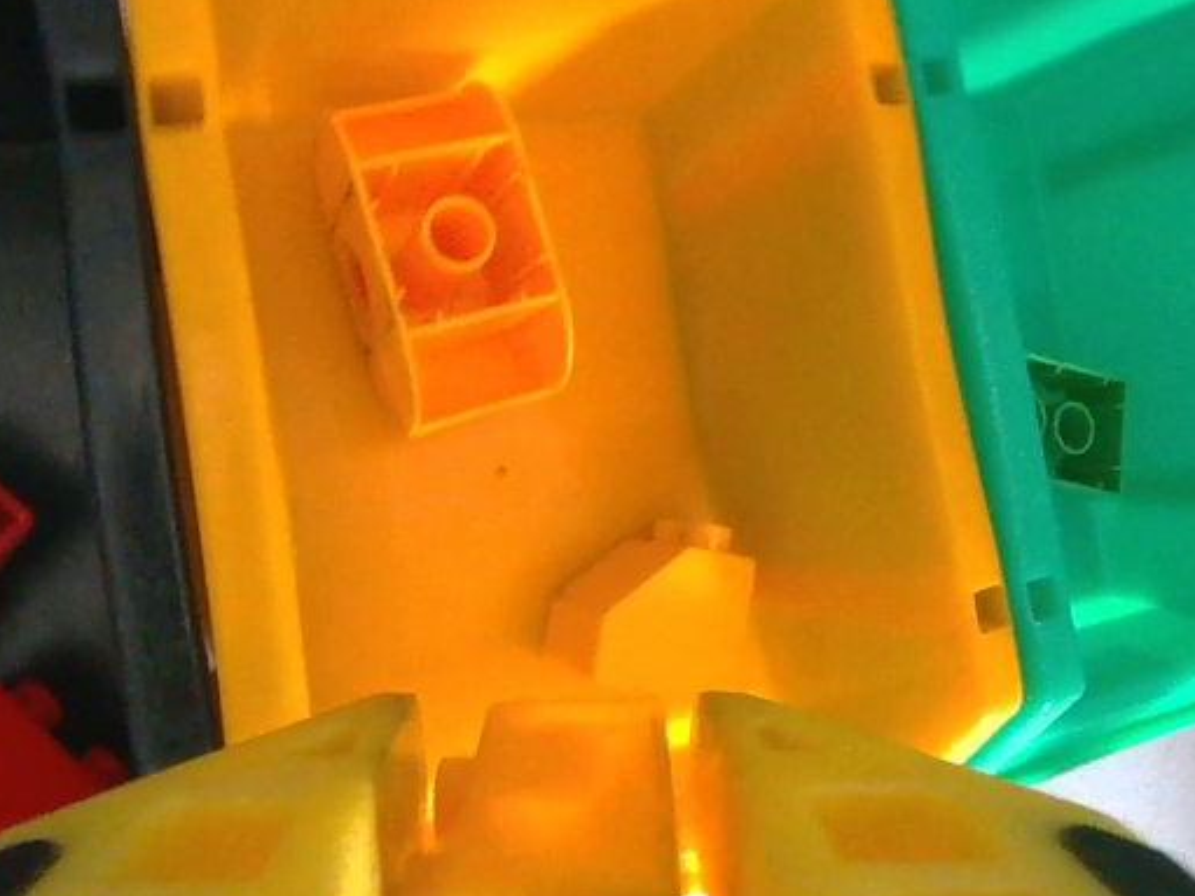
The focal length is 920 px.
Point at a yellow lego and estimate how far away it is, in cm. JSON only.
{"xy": [553, 782], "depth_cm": 8.3}
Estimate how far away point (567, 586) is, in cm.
20.4
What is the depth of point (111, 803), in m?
0.069
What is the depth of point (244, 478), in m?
0.115
